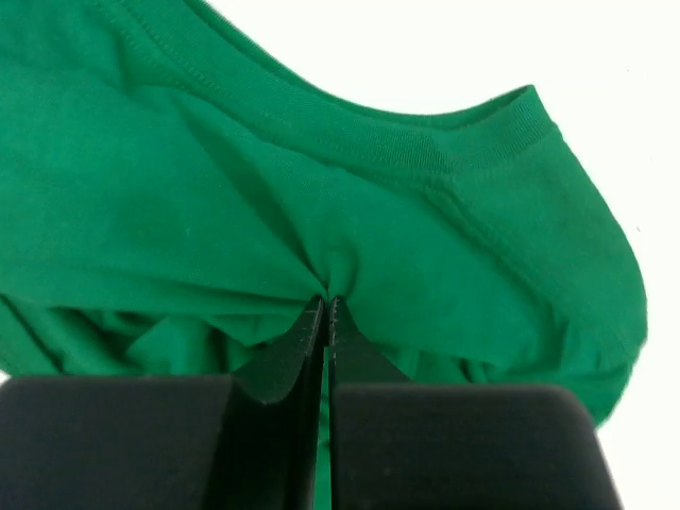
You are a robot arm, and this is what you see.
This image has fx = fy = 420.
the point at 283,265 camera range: 7.0 in.
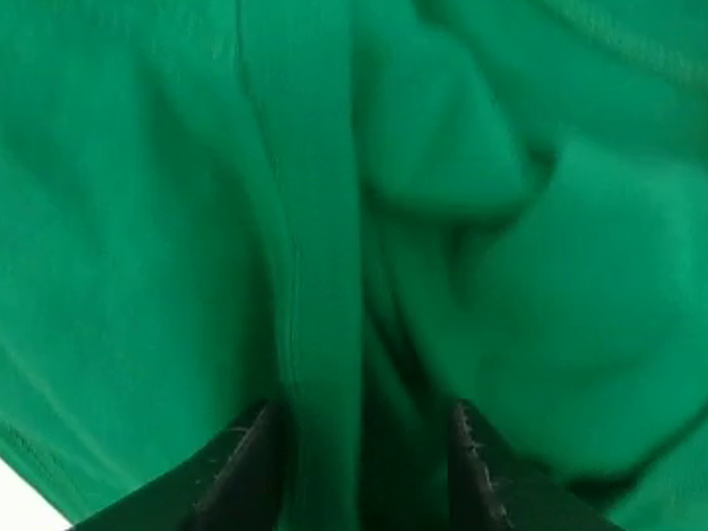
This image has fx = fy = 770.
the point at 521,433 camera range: 6.1 in.
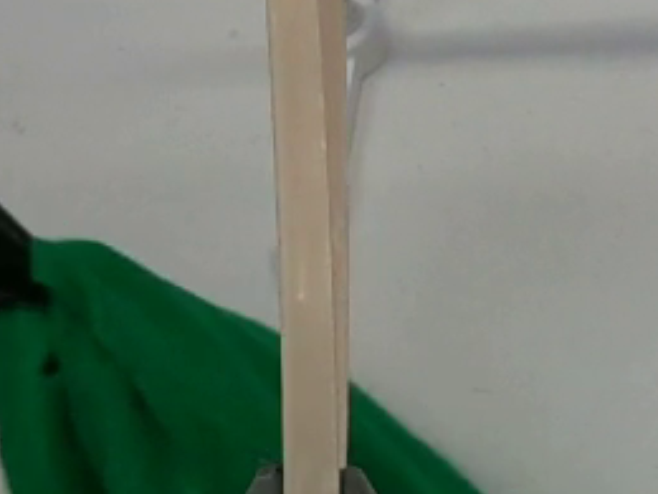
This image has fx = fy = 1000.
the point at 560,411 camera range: 20.0 in.
